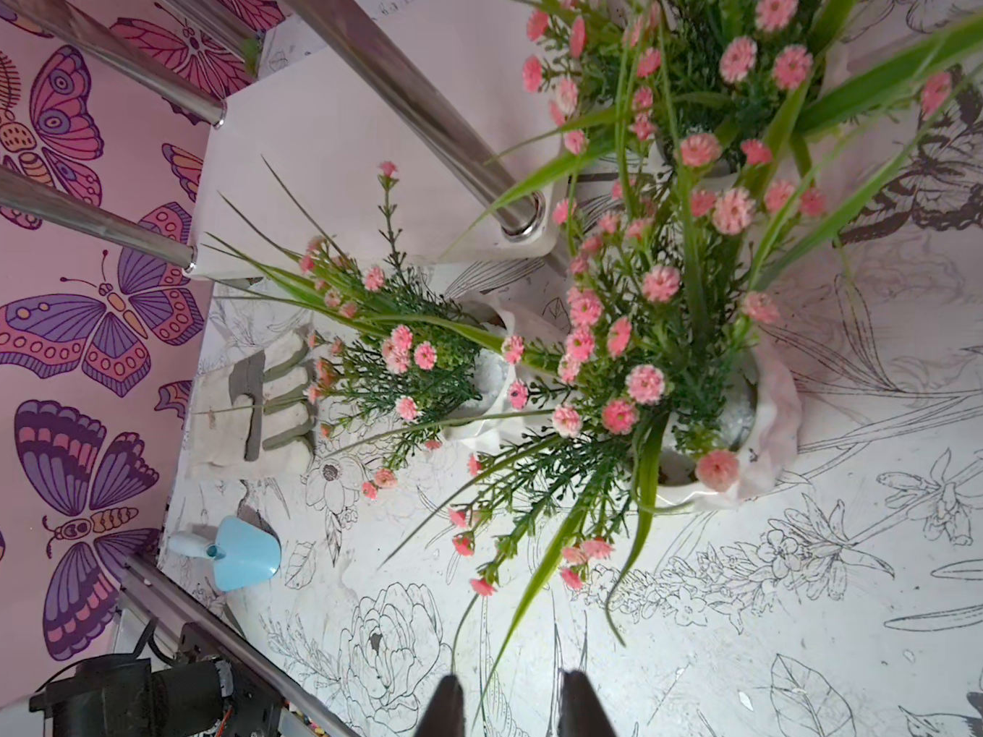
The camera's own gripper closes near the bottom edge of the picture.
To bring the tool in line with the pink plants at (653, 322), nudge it right.
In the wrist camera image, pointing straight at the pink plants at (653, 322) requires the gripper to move up.
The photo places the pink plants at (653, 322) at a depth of 15.3 centimetres.
